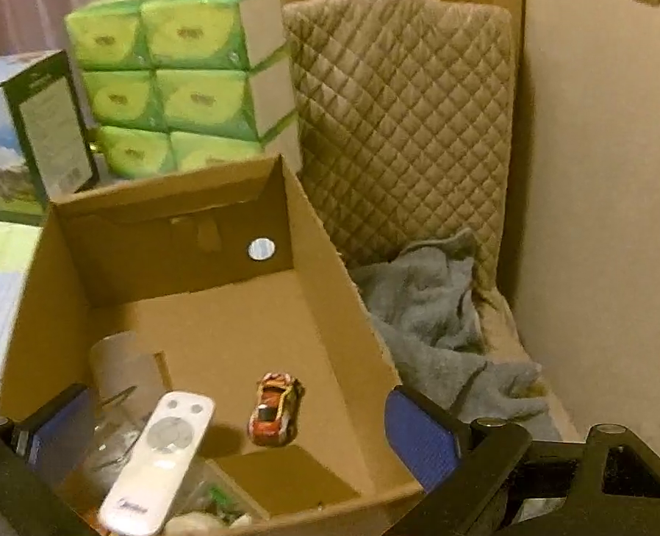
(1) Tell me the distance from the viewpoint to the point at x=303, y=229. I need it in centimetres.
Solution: Close to 44.1cm.
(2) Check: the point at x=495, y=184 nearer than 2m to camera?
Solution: yes
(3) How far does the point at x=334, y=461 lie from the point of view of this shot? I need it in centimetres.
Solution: Roughly 37.5cm from the viewpoint.
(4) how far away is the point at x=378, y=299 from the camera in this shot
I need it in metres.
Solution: Somewhere near 0.846m.
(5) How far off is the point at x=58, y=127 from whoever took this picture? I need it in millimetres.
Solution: That's 609mm.
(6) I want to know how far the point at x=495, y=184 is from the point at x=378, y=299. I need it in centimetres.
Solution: About 27.4cm apart.
